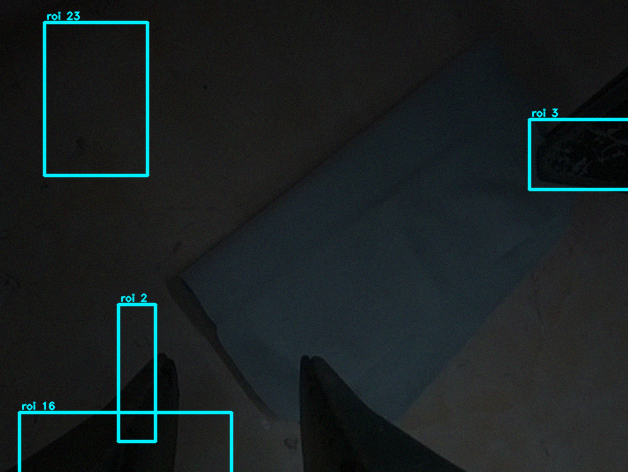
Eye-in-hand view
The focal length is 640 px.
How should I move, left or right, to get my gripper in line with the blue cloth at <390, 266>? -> right
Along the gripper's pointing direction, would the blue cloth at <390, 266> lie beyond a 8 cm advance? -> no
